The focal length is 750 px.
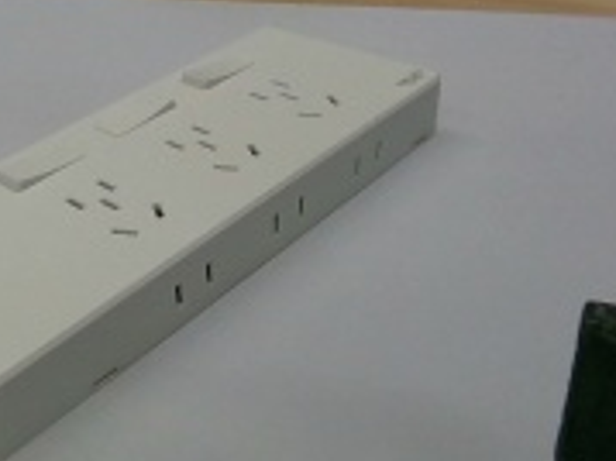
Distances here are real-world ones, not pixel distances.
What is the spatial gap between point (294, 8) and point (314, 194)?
0.651 ft

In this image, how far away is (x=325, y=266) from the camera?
0.241 meters

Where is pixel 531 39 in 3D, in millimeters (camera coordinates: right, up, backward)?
(100, 88, -379)

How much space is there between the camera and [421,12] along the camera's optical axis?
41.0 cm

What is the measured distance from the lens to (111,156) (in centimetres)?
24.5

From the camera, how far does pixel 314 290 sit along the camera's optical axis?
9.14 inches

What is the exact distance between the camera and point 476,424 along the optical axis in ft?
0.633

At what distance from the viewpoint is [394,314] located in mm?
225

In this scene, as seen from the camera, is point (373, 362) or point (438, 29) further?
point (438, 29)

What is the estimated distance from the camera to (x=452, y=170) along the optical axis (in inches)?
11.37

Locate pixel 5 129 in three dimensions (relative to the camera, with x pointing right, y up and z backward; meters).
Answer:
(-0.130, 0.045, -0.309)

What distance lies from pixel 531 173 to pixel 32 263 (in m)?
0.179

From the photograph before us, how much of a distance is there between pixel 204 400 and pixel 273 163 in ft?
0.275

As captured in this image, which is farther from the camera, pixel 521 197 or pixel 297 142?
pixel 521 197

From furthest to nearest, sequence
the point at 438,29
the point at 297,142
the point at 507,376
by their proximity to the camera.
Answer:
1. the point at 438,29
2. the point at 297,142
3. the point at 507,376

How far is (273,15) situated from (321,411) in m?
0.270

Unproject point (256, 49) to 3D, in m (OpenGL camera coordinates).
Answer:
(-0.022, 0.074, -0.314)

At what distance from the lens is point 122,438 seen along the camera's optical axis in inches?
7.17

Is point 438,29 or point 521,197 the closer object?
point 521,197

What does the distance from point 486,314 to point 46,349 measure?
125 mm

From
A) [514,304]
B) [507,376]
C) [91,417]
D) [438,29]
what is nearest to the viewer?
[91,417]

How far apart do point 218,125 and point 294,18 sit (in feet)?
0.536

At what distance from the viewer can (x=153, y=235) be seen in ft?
0.692
